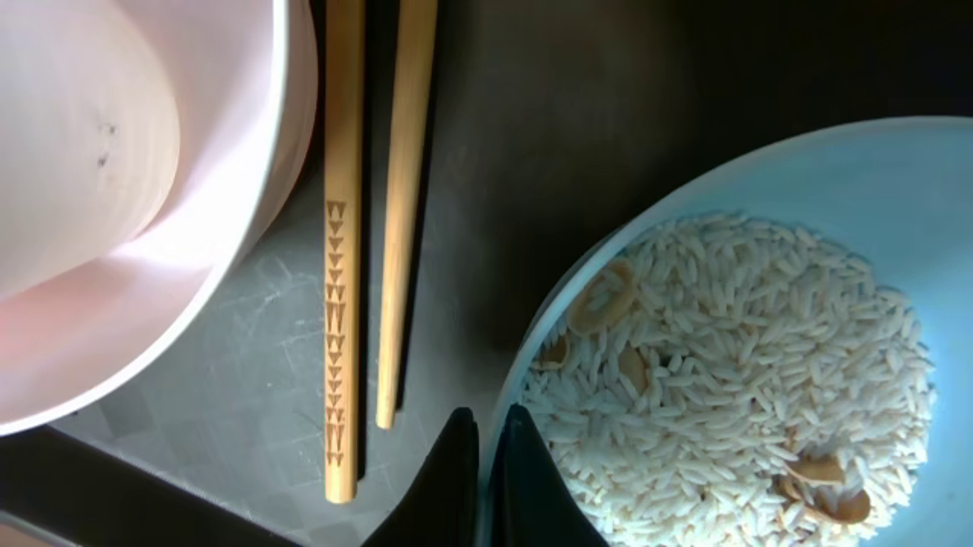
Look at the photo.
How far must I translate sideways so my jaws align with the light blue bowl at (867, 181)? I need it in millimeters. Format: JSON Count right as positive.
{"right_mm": 75}
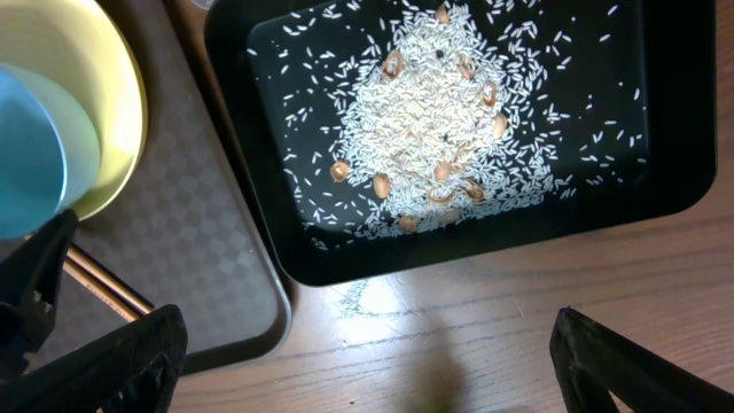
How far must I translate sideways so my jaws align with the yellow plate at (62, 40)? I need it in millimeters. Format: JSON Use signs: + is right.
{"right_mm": -208}
